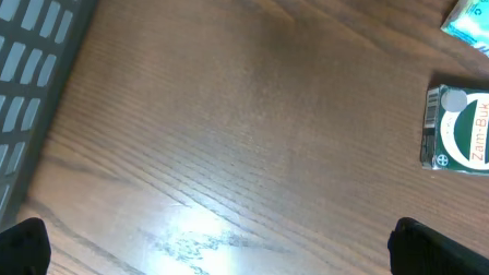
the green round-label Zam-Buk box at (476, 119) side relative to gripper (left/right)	Right.
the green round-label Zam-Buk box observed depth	26cm.
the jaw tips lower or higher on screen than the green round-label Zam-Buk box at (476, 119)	Lower.
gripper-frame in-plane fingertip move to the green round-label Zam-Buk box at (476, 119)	Right by 19cm / down by 4cm.
